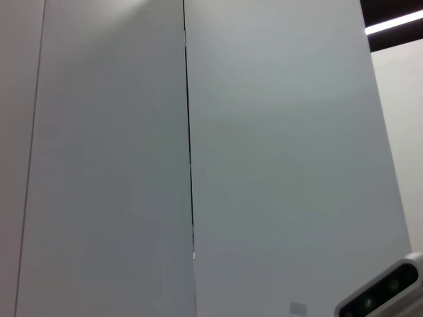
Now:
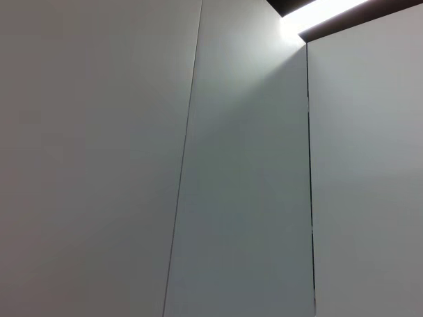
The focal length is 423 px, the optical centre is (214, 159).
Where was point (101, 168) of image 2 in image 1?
out of view
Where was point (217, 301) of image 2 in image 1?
[86, 249]
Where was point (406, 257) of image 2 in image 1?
[276, 189]
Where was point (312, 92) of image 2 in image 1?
[189, 27]
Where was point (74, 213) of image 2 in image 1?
out of view
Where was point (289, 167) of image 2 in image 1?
[166, 106]
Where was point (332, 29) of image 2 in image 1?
out of view
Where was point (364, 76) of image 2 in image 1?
[239, 11]
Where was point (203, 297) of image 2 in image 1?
[69, 246]
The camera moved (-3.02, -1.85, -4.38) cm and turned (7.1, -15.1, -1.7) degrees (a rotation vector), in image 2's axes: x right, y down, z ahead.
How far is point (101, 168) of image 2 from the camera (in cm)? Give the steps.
Match in image 1: out of view, so can't triangulate
Depth ≈ 55.8 cm
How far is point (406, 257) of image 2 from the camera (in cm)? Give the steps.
Match in image 1: (276, 189)
Lens distortion: small
Without the rotation = (276, 189) rotated by (-7.1, 15.1, 1.7) degrees = (398, 251)
Disparity in x = 398 - 406 = -8 px, too small to triangulate
Depth ≈ 80.1 cm
